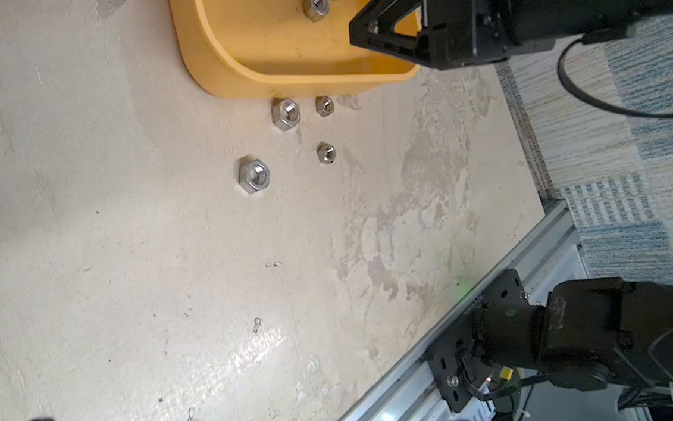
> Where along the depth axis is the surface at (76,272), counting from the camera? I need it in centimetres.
23.3
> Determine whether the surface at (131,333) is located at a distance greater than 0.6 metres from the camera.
no
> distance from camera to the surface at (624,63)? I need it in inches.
24.0
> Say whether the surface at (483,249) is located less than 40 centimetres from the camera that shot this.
no
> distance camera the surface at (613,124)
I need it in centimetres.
64.5
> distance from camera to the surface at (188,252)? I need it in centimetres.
28.7
